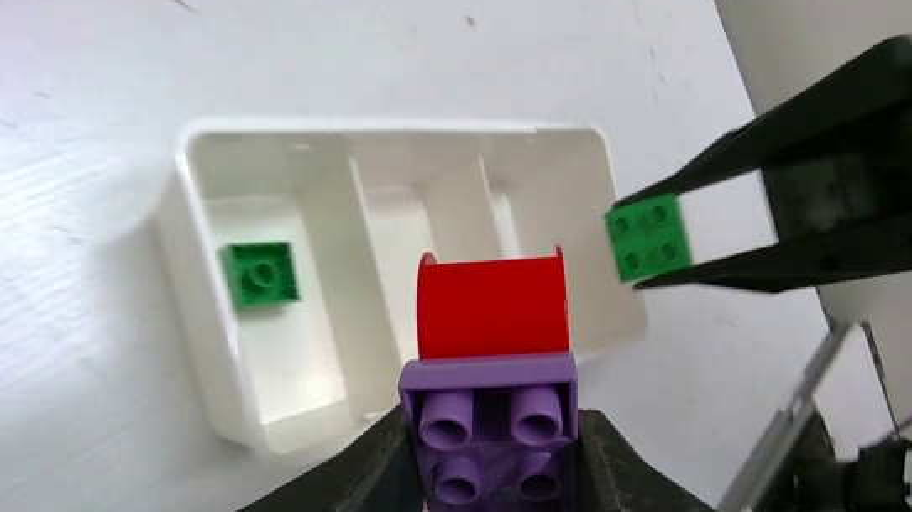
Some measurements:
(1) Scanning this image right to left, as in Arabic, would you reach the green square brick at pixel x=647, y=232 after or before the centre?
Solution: Before
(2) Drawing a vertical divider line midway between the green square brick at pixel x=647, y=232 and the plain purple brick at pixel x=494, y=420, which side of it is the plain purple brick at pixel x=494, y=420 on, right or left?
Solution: Left
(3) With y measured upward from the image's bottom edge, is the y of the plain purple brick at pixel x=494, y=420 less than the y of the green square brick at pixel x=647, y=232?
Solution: Yes
